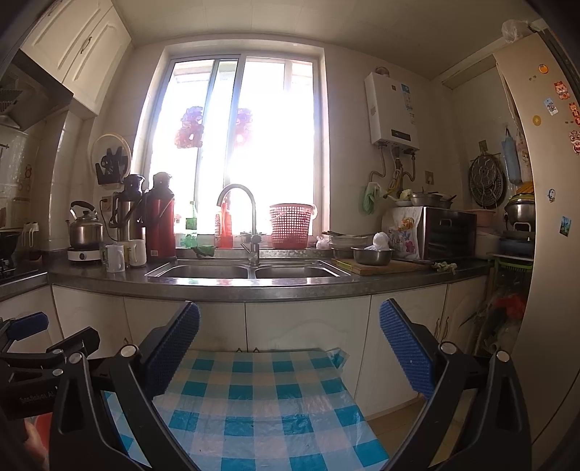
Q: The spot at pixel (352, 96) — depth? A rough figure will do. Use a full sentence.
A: Seen from the camera, the spot at pixel (352, 96) lies at a depth of 119 cm.
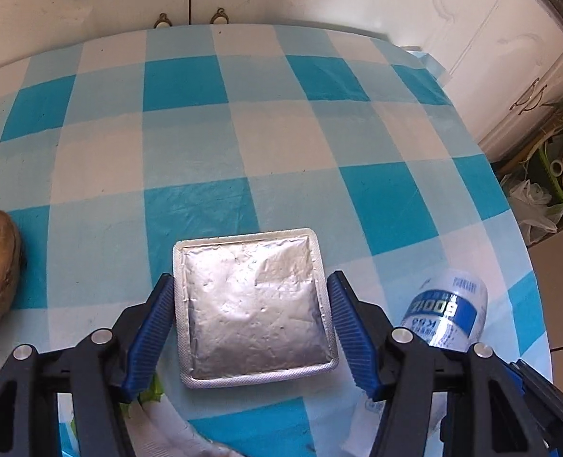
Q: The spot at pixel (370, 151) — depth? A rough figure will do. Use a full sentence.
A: Seen from the camera, the spot at pixel (370, 151) lies at a depth of 18 cm.
